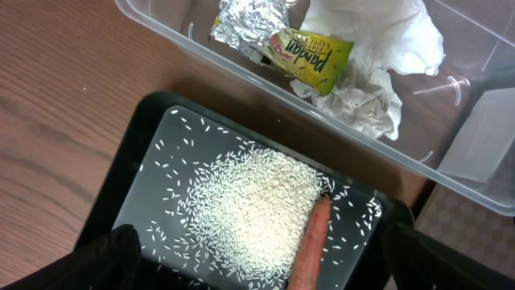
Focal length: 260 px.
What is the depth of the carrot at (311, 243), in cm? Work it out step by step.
Real size ≈ 2.2 cm
Endpoints: (301, 242), (323, 246)
Apparent size = sqrt((323 - 301)^2 + (246 - 242)^2) = 22 px
Depth = focal length * real size / apparent size = 260 * 2.2 / 22 = 26.0 cm
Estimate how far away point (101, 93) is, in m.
0.262
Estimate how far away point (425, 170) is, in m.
0.259
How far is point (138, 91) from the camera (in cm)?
26.2
